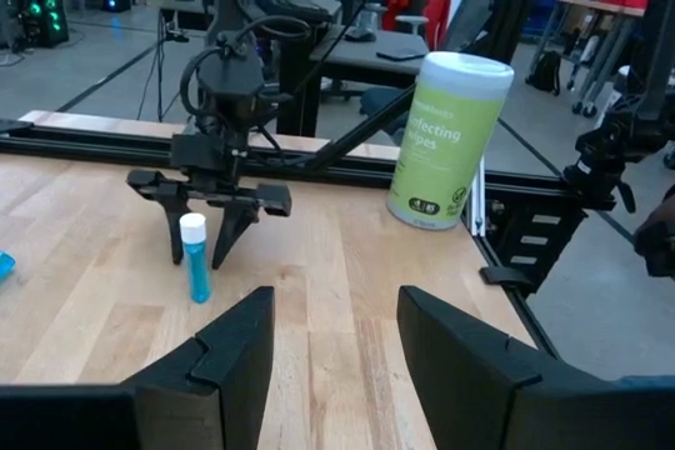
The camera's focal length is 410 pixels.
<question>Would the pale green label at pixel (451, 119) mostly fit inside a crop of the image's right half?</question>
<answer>yes</answer>
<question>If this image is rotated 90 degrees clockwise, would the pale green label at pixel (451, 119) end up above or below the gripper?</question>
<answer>below</answer>
